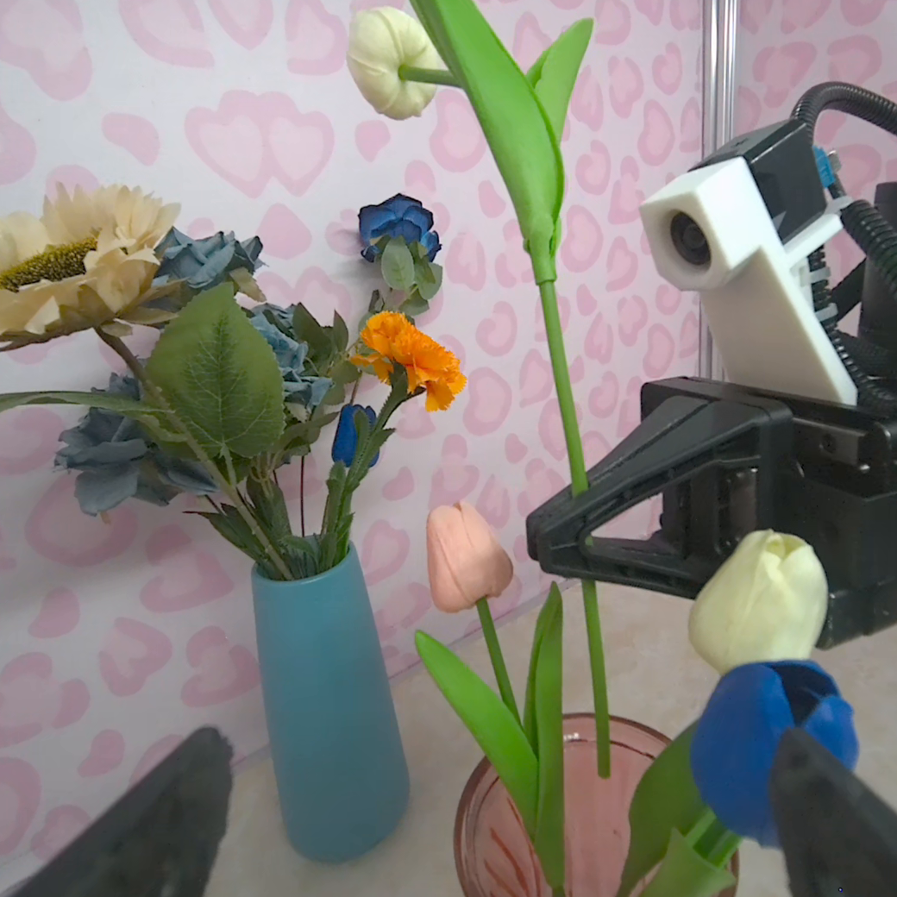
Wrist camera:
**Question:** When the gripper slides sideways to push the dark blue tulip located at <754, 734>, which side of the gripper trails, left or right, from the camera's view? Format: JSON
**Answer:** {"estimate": "left"}

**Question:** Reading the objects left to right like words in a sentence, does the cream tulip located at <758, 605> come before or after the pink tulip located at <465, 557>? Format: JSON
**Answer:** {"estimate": "after"}

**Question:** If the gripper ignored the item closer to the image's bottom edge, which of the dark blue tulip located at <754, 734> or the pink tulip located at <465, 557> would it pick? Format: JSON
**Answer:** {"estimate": "the pink tulip"}

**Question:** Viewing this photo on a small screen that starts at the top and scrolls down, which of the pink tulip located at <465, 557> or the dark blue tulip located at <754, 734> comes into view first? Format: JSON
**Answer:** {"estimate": "the pink tulip"}

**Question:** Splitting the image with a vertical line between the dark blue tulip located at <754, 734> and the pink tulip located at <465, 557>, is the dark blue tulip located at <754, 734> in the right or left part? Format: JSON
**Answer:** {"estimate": "right"}

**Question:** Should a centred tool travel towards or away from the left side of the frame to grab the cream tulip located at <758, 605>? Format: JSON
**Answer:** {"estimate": "away from"}

